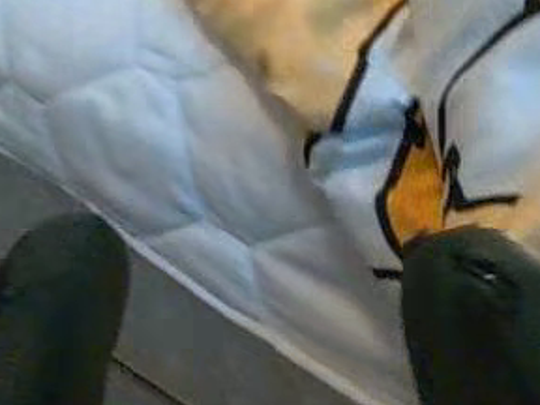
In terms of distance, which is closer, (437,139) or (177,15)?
(437,139)

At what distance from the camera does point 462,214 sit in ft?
0.995

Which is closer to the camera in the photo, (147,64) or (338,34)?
(338,34)

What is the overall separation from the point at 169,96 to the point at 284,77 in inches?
4.10

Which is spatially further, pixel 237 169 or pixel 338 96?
pixel 237 169

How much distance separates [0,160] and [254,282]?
248 millimetres

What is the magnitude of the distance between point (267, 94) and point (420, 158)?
10.7cm

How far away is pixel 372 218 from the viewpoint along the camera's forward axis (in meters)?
0.362

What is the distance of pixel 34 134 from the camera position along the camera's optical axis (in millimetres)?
532

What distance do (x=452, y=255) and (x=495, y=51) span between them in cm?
25.2

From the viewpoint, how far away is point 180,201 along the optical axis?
46.6 cm

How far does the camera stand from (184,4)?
492 millimetres

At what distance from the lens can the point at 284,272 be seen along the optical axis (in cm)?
43.3

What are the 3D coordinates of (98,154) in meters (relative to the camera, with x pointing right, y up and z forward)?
(-0.113, 0.031, 0.498)

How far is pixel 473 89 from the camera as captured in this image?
0.322 metres

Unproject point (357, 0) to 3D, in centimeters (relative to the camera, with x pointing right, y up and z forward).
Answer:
(4.7, 10.9, 42.0)

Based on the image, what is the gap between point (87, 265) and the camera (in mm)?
90

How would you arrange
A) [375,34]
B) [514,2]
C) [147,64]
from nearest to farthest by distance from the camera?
[514,2]
[375,34]
[147,64]

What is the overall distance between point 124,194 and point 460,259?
0.421 metres

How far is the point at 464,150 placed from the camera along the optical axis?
1.030 feet

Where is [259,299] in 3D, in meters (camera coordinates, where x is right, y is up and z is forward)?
(-0.006, -0.057, 0.449)

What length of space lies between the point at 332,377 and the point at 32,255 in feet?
1.192

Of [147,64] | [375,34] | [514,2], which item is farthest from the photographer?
[147,64]
